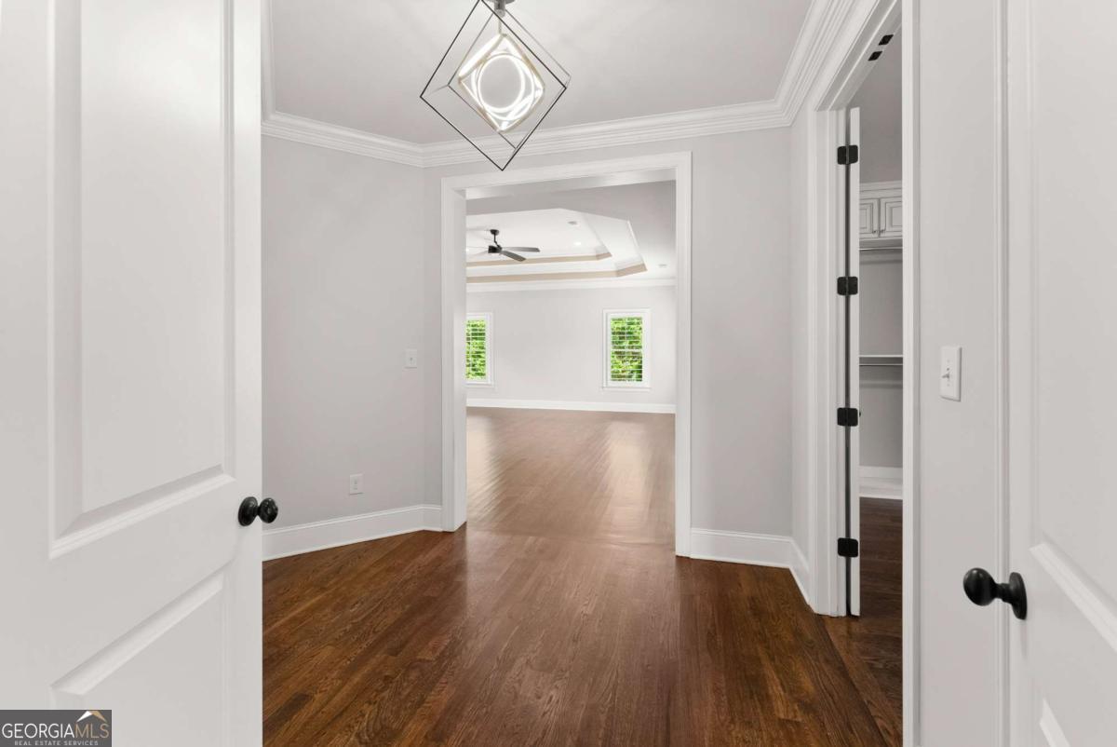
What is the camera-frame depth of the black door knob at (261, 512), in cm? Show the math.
Edge pixels: (237, 512), (278, 512)
Actual size across the view ≈ 9.3 cm
Apparent size = 278 - 237 = 41 px
Focal length ≈ 430 px
Depth = focal length * actual size / apparent size = 430 * 9.3 / 41 = 97.5 cm
